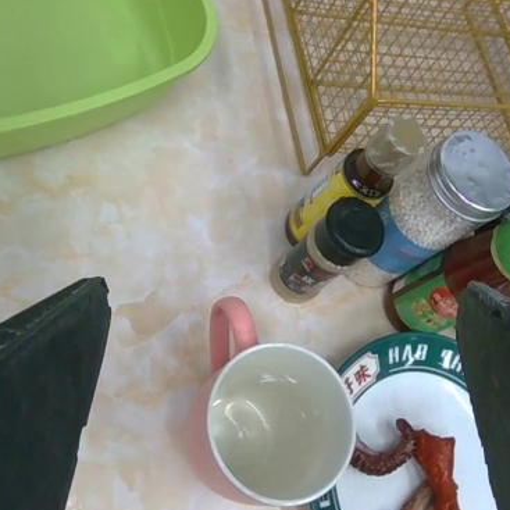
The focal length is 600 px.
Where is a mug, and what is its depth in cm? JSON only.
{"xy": [268, 428], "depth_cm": 38.8}
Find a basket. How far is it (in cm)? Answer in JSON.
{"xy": [464, 24], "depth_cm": 66.0}
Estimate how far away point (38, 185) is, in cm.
42.1
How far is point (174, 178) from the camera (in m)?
0.461
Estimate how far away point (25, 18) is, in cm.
46.8
